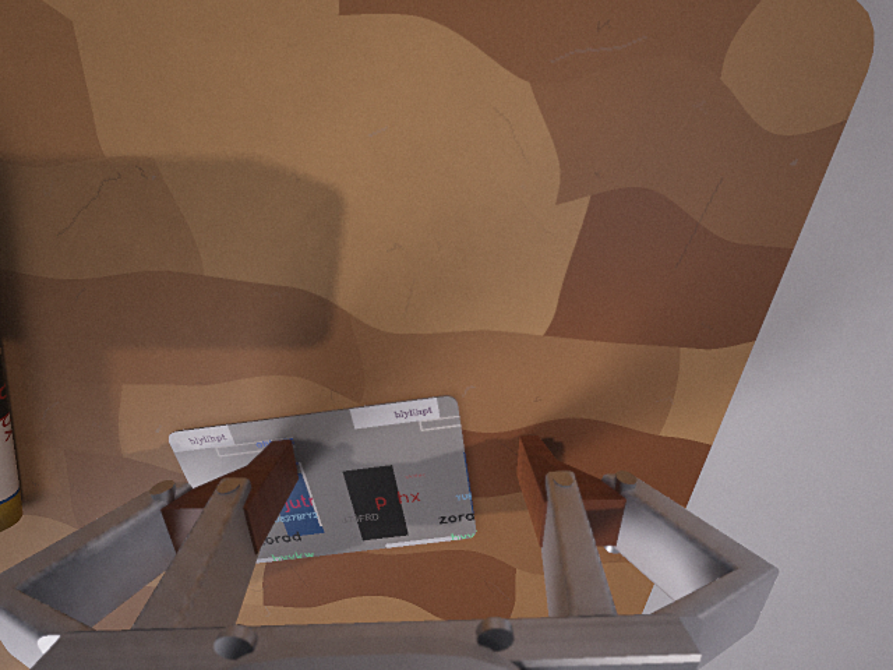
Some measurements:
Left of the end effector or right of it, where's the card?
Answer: left
